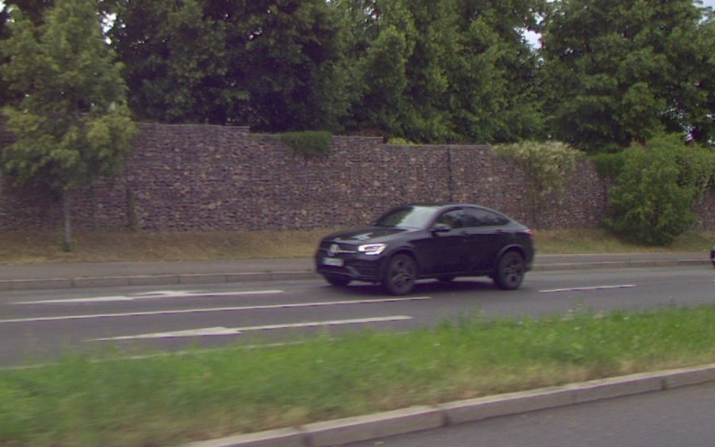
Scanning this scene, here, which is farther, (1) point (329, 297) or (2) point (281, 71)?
(2) point (281, 71)

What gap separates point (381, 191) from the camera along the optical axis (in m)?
26.6

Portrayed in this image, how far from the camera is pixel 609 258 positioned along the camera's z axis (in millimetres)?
23563

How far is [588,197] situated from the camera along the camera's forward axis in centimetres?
3281

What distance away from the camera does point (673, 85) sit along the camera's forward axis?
3758 cm

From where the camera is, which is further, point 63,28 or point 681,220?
point 681,220

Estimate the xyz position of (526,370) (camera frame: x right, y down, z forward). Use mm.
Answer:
(1346, 1148, 6952)

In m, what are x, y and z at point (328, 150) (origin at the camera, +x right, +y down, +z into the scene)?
(-0.93, -2.16, 25.10)

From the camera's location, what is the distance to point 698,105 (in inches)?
1486

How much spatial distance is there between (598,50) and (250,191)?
20.7 m

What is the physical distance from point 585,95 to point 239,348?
31.5 m

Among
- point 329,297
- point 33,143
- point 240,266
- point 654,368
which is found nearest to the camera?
point 654,368

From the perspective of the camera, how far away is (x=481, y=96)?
115 ft

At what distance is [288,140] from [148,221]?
5235 millimetres

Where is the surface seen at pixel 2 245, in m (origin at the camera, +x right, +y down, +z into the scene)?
(-8.04, 0.48, 17.37)

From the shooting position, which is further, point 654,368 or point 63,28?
point 63,28

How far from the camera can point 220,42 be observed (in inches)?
933

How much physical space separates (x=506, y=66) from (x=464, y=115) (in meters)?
4.87

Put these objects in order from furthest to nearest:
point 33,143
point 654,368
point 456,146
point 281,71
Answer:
point 456,146 → point 281,71 → point 33,143 → point 654,368

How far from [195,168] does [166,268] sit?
7592 mm

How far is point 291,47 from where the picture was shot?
24742 millimetres

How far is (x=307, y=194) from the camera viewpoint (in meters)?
24.6

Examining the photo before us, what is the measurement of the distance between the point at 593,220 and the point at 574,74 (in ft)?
27.9
